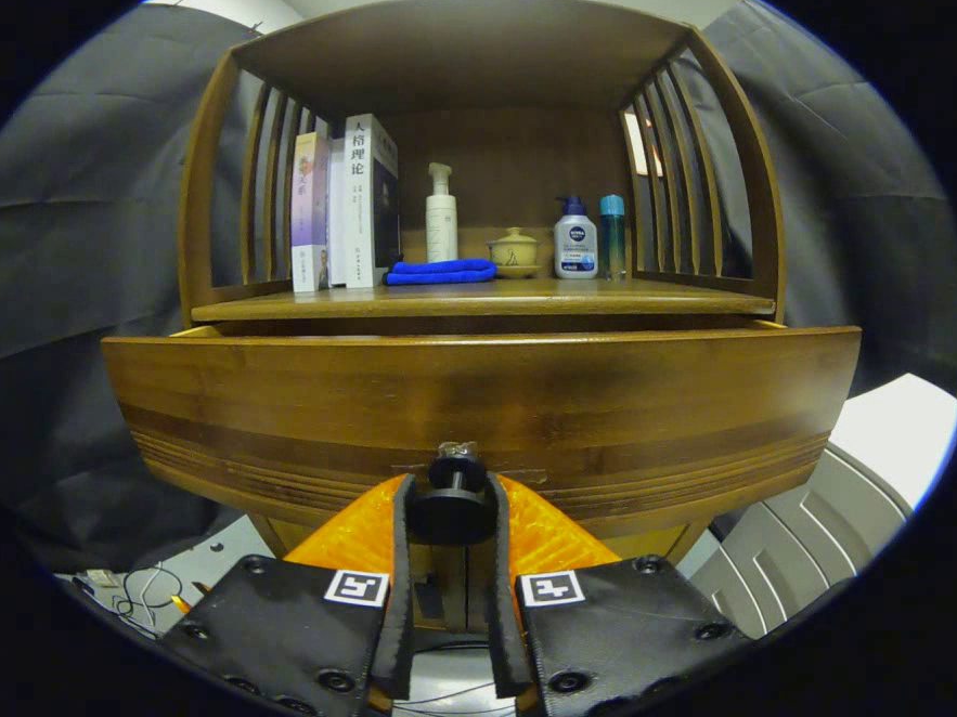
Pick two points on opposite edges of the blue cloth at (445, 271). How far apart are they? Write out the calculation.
Physical span ≈ 13.5 cm
Edges: (387, 274), (495, 269)
Span in pixels = √((495 - 387)² + (274 - 269)²) = 108 px
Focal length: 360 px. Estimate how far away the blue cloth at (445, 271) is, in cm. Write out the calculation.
Distance = focal length · physical span / span in pixels = 360 · 13.5 / 108 = 45.0 cm
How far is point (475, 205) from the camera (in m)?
0.560
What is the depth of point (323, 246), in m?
0.422
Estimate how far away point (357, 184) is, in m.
0.391
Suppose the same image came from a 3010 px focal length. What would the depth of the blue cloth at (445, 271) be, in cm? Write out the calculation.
Distance = focal length · physical span / span in pixels = 3010 · 13.5 / 108 = 376.2 cm
